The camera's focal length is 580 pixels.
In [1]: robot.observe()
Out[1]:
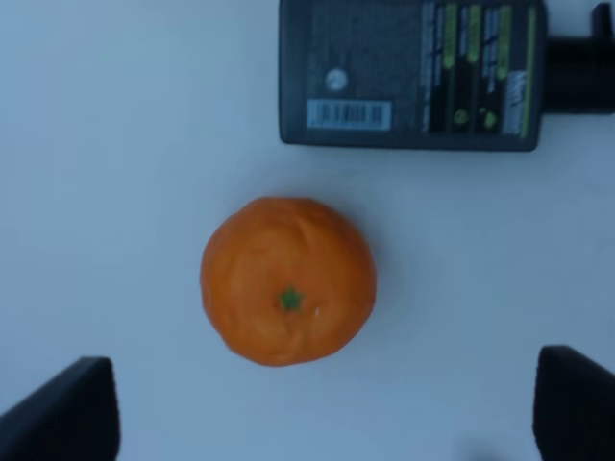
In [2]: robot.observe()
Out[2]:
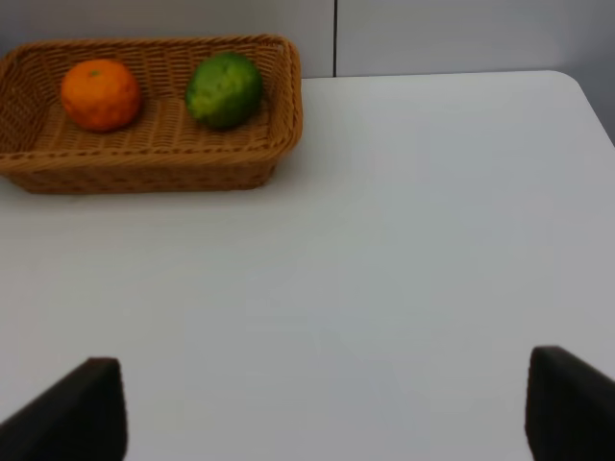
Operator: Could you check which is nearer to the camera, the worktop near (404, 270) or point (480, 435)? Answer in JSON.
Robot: {"result": "point (480, 435)"}
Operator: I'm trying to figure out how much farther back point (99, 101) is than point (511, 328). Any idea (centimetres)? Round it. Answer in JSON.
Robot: {"result_cm": 12}
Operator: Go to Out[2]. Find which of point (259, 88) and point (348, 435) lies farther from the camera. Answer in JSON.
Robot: {"result": "point (259, 88)"}
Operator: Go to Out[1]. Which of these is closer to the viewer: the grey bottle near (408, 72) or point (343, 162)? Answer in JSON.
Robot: {"result": "grey bottle near (408, 72)"}
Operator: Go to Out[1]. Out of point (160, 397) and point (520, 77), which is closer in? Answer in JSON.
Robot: {"result": "point (520, 77)"}
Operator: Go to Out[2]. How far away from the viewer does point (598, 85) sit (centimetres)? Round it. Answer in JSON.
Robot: {"result_cm": 72}
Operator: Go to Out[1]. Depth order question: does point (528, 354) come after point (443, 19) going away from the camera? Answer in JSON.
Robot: {"result": true}
